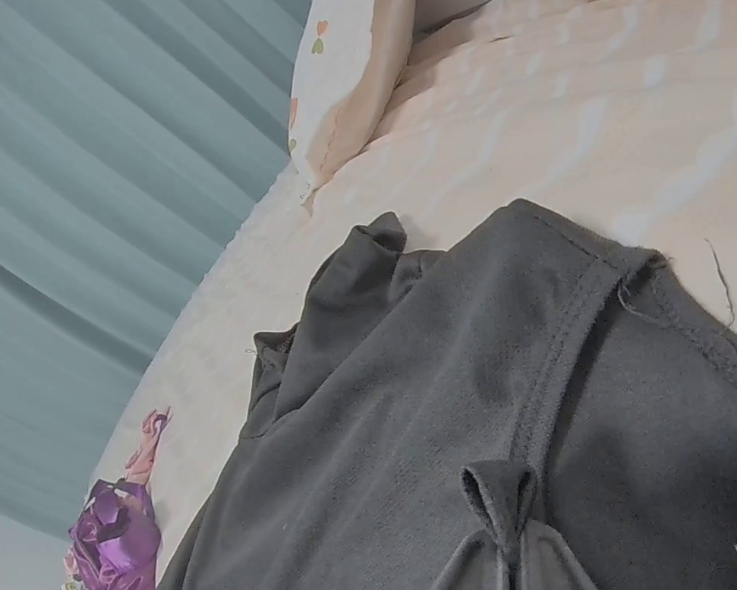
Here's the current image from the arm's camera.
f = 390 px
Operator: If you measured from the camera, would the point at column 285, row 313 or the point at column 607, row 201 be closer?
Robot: the point at column 607, row 201
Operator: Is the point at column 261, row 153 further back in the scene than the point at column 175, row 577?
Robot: yes
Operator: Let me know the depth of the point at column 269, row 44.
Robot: 1.294 meters
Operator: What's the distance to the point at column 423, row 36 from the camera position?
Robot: 0.676 meters
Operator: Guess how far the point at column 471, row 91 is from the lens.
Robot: 0.348 meters
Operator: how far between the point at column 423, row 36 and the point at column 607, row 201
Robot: 0.697 meters
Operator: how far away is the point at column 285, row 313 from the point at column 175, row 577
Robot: 0.226 meters
